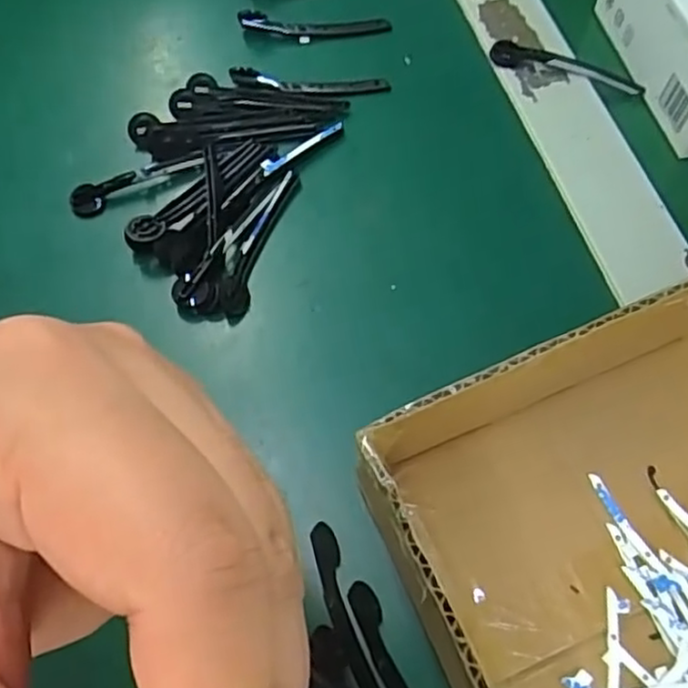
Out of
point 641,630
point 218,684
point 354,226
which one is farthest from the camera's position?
point 354,226

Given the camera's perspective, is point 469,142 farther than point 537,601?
Yes

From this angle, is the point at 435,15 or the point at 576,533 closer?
the point at 576,533

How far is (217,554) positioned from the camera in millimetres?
86

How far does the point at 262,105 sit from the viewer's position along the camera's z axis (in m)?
0.32

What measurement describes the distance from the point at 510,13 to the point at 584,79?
0.176 feet

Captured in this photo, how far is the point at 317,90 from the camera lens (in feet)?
1.05

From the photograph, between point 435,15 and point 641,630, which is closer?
point 641,630

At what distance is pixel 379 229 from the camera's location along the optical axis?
0.30 meters

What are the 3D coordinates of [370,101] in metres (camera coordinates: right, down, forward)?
(0.013, -0.114, 0.324)

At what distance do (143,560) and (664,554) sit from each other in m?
0.20

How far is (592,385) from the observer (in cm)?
25.4

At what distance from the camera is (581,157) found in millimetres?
310

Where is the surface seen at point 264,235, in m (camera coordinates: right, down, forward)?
(-0.033, -0.046, 0.290)

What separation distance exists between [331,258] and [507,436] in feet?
0.34

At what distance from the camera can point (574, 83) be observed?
0.33 m

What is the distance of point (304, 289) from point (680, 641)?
181 millimetres

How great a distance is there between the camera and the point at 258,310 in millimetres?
279

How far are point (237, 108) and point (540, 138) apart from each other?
0.458ft

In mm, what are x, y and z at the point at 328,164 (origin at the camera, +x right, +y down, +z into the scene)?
(-7, -81, 310)

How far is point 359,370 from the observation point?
27.0 cm

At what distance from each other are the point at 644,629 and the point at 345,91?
25.2 centimetres

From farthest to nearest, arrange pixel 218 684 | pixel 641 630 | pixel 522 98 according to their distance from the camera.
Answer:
pixel 522 98, pixel 641 630, pixel 218 684
